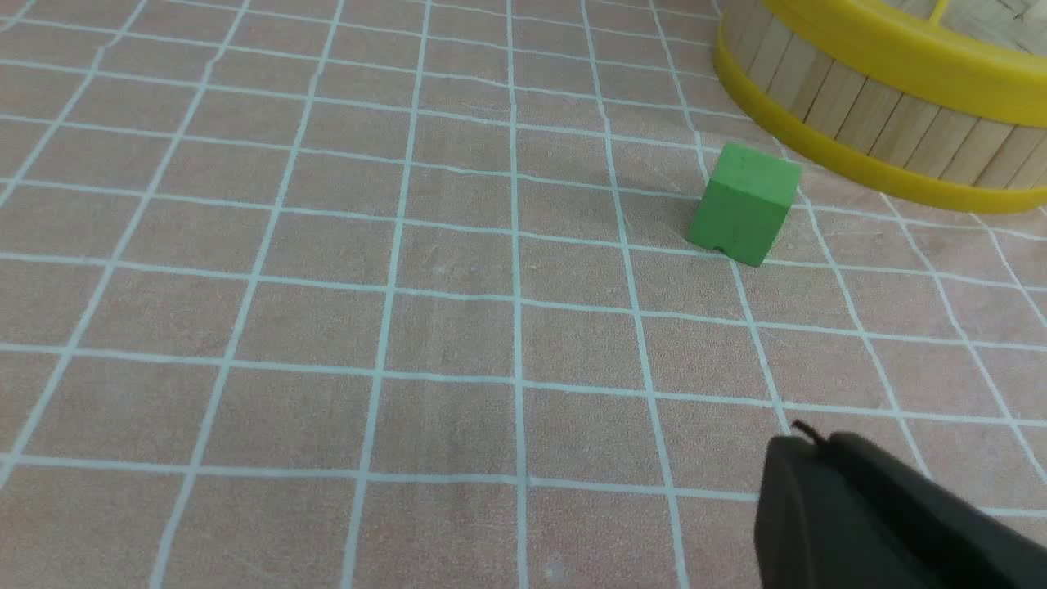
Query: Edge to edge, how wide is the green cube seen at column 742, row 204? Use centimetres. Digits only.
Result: 3.5
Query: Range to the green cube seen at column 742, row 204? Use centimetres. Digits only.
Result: 30.9
